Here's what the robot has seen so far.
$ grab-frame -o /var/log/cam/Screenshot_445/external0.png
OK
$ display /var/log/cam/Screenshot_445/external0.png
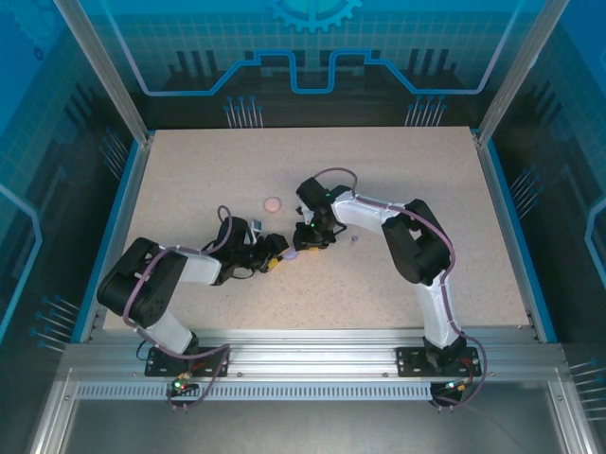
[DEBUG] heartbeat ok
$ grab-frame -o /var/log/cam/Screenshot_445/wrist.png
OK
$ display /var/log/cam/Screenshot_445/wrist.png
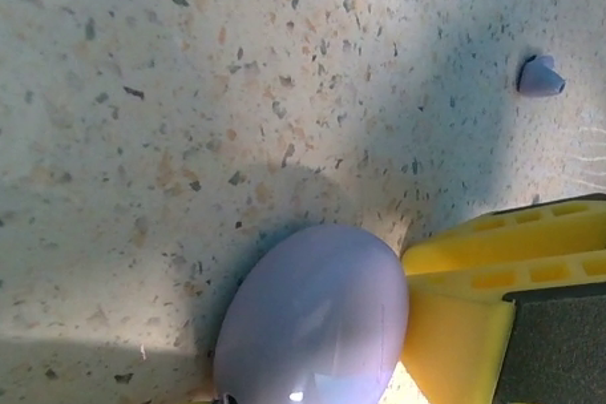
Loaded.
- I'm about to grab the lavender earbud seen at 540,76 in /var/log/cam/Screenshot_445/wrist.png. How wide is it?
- 1.5 centimeters
